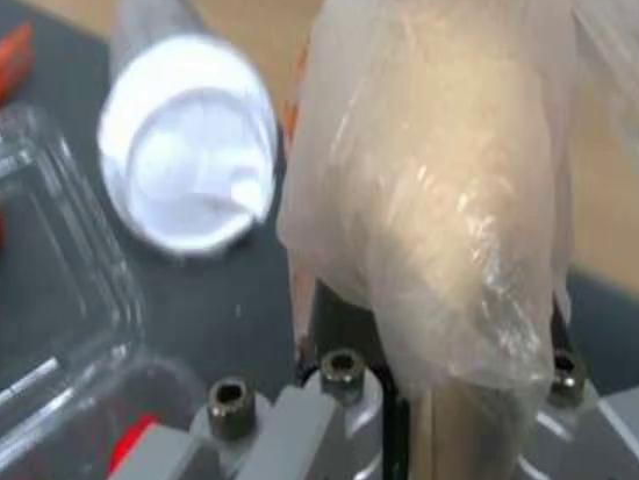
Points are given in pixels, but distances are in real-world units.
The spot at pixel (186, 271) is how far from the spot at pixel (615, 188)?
31.6 centimetres
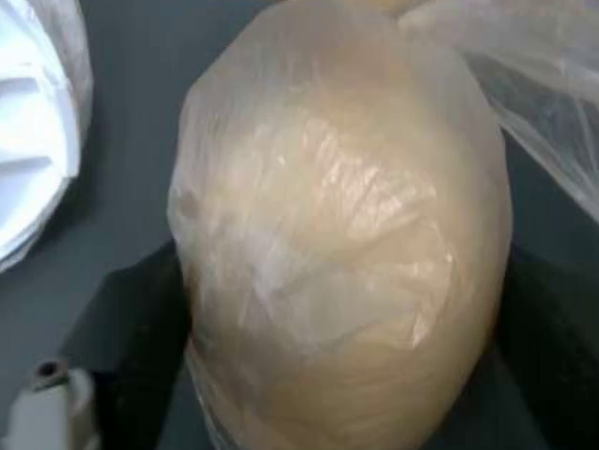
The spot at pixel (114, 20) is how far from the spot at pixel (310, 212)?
14.3 centimetres
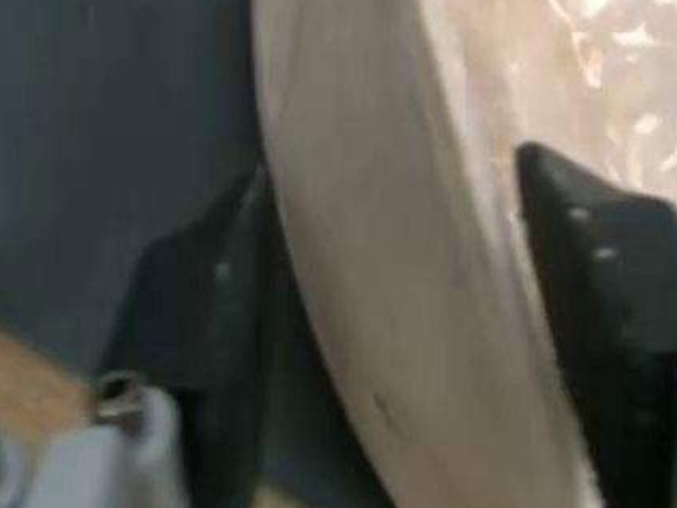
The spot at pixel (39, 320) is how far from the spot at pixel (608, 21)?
12.8 centimetres
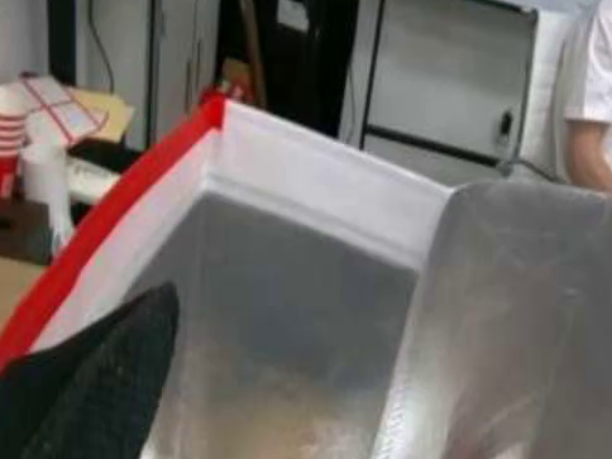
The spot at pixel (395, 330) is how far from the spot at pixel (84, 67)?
127.1 centimetres
